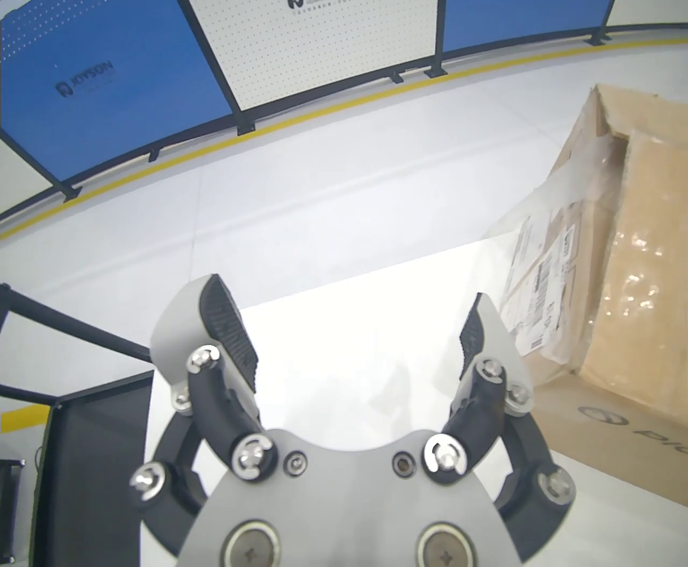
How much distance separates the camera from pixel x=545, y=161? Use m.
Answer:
The scene depth at pixel x=545, y=161 is 1.28 meters.
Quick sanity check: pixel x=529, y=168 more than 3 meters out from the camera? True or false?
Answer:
false
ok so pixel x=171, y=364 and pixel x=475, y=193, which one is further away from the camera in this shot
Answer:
Given pixel x=171, y=364 and pixel x=475, y=193, the farther one from the lens is pixel x=475, y=193.
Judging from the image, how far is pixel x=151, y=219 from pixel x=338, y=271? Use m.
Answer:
The distance of pixel x=151, y=219 from pixel x=338, y=271 is about 1.29 meters.
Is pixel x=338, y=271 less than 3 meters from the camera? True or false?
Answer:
true
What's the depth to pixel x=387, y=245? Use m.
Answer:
Looking through the camera, pixel x=387, y=245 is about 1.16 meters away.
